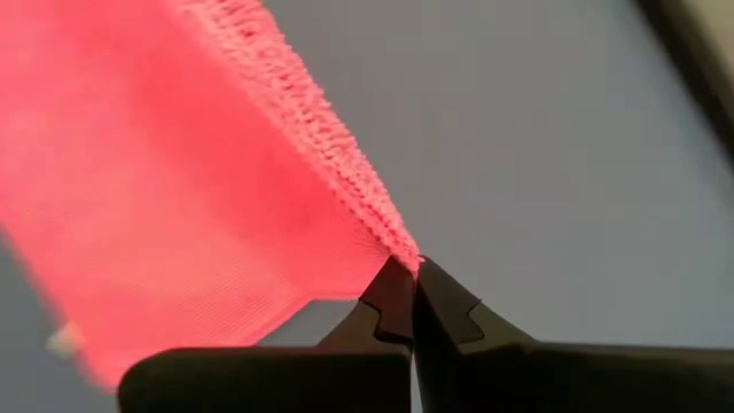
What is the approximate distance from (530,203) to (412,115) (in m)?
0.10

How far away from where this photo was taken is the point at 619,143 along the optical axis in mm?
271

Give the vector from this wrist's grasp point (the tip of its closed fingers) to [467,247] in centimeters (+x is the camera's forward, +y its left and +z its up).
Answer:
(13.0, -5.2, -0.7)

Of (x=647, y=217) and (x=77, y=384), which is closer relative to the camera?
(x=77, y=384)

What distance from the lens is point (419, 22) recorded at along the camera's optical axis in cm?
24.4

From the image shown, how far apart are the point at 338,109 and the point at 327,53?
1.41 inches

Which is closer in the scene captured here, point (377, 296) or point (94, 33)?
point (377, 296)

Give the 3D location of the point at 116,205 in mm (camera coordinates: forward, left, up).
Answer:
(188, 130, 1)

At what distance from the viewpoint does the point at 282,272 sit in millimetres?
203

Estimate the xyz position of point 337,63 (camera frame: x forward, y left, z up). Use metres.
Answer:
(0.229, 0.020, 0.089)

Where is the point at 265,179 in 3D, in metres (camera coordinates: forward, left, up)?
(0.197, 0.056, 0.015)

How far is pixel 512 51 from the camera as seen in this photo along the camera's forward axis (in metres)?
0.26

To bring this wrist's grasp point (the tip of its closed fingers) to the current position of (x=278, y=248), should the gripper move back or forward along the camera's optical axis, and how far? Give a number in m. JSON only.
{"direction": "forward", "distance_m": 0.092}

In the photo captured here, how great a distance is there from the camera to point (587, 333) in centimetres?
25.0

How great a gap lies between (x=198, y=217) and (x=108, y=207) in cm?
4.4

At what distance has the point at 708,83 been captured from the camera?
0.955 feet

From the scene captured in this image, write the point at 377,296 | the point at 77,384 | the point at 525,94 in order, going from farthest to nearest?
the point at 525,94 → the point at 77,384 → the point at 377,296

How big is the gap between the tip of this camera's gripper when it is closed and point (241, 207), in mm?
121

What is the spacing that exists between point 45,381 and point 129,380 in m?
0.21

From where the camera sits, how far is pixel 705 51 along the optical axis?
282 mm

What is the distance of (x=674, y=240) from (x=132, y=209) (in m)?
0.36

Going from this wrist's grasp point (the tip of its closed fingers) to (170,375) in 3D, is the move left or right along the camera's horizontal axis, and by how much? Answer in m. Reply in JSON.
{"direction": "left", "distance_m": 0.029}

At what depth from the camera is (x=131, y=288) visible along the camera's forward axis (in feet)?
0.62

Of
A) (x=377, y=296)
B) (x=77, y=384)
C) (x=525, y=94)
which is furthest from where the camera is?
(x=525, y=94)

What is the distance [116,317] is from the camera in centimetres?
18.6

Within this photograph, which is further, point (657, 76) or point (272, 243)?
point (657, 76)

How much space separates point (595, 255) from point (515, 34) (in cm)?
16.5
